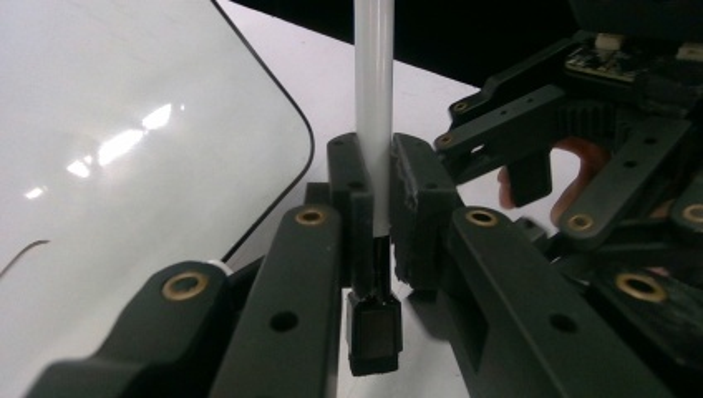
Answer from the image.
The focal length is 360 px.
Estimate how far from the lens the point at <145, 201> is. [cm]
=> The estimated depth of the point at <145, 201> from the camera is 16 centimetres.
Estimate how far from the lens the point at <465, 325> is. [cm]
=> The estimated depth of the point at <465, 325> from the camera is 8 centimetres.
Estimate how far from the lens the marker near <373, 75> is. [cm]
=> The estimated depth of the marker near <373, 75> from the camera is 10 centimetres.
Estimate how far from the lens the point at <491, 120> is. [cm]
=> The estimated depth of the point at <491, 120> from the camera is 15 centimetres.
